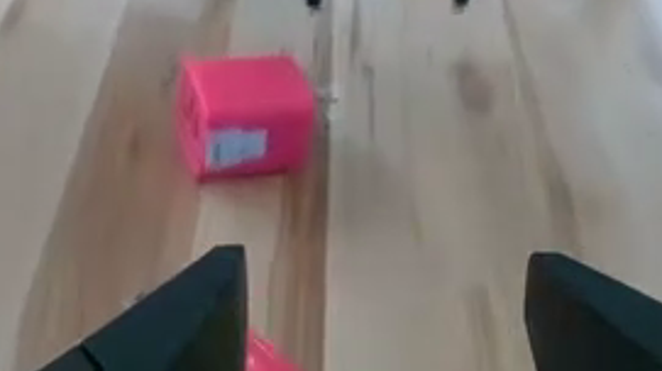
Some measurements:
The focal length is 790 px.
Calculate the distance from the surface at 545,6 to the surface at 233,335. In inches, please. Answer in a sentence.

The distance of the surface at 545,6 from the surface at 233,335 is about 14.9 inches.

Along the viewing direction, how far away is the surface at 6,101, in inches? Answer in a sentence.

The z-distance from the camera to the surface at 6,101 is 11.3 inches.

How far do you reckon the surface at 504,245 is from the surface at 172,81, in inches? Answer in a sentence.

From the surface at 504,245 to the surface at 172,81 it is 5.7 inches.

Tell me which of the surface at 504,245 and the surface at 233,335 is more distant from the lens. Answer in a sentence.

Of the surface at 504,245 and the surface at 233,335, the one sitting further away is the surface at 504,245.

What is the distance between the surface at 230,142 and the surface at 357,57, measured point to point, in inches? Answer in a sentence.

Measured in 3D, the distance from the surface at 230,142 to the surface at 357,57 is 4.1 inches.

